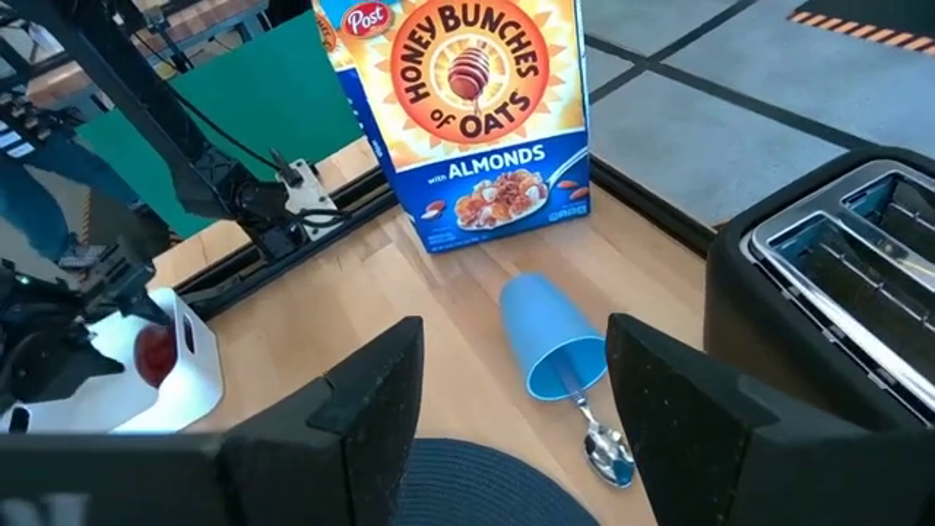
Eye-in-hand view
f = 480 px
Am I, at my fingertips, closer than 40 centimeters to the light-blue cup at pixel x=552, y=344?
a: Yes
b: No
a

Is the gap between the fingertips and the metal spoon at pixel x=607, y=447 smaller than 20 centimeters?
a: No
b: Yes
a

